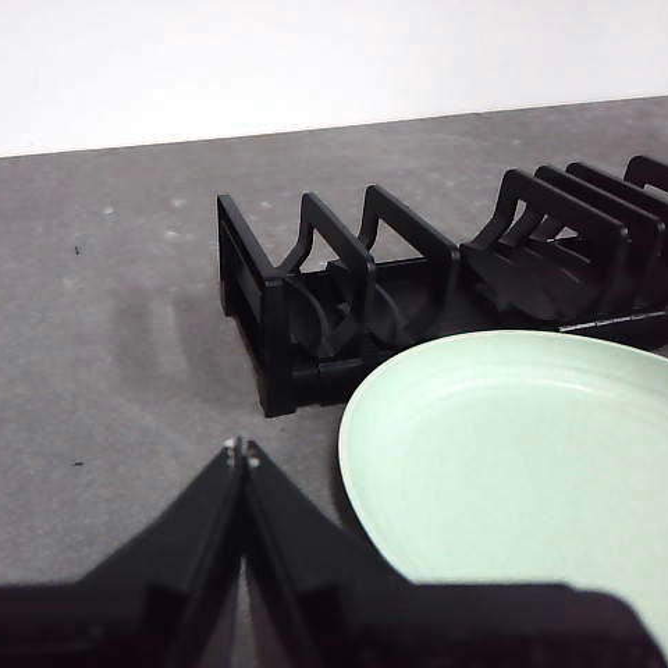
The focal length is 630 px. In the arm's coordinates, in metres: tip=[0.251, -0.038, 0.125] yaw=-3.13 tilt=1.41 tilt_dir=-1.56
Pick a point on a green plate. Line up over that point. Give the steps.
Green plate: at (523, 475)
Spot straight below the gripper: below the image
Error right in the image: about 0.123 m
Error up in the image: about 0.113 m
Image right, in the arm's axes = (cos(yaw), sin(yaw)) = (cos(-3.13), sin(-3.13)) = (-1.000, -0.012)
Image up, in the arm's axes = (-sin(yaw), cos(yaw)) = (0.012, -1.000)
Move = error right * image right + error up * image up = 0.123 * (-1.000, -0.012) + 0.113 * (0.012, -1.000) = (-0.122, -0.114) m
New position = tip + move = (0.251, -0.038) + (-0.122, -0.114) = (0.129, -0.152) m
Length of the move = sqrt((-0.122)^2 + (-0.114)^2) = 0.167 m
Already lined up (within 0.02 m)? 0.167 >= 0.02, so no
